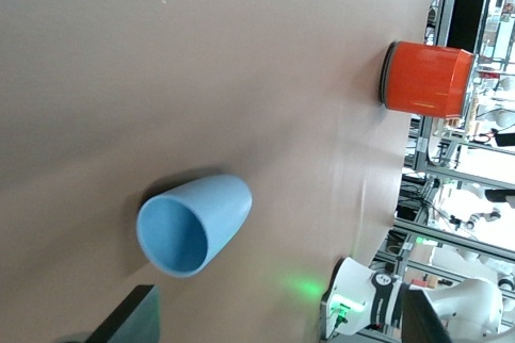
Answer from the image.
- the cup at (192,231) distance from fingertips: 276 millimeters
